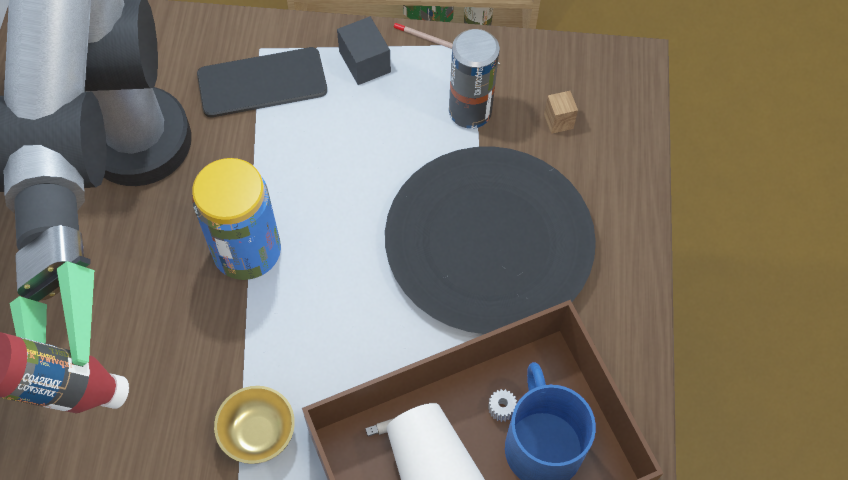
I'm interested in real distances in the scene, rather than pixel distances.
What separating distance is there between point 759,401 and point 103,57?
1.50m

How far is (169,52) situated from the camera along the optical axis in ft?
4.44

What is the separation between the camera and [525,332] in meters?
1.14

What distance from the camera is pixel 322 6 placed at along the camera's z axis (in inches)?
98.81

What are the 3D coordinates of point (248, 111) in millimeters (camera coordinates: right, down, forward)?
(-216, -158, 1314)

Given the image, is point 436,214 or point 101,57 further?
point 436,214

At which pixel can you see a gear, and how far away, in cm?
(504, 400), 113.2 cm

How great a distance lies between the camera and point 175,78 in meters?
1.33

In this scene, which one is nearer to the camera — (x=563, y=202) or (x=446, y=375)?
(x=446, y=375)

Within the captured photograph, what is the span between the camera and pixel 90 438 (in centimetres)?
112.6

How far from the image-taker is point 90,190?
1261 millimetres

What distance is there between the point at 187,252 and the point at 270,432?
24.0cm

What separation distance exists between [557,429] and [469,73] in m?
0.40

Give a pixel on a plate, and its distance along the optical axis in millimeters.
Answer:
[489, 238], 1232 millimeters

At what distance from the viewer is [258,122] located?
51.38 inches

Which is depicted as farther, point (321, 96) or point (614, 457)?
point (321, 96)

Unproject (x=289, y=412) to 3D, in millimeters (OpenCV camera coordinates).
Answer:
(-141, 180, 1116)

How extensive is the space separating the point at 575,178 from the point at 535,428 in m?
0.32

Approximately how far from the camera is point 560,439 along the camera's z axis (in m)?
1.12
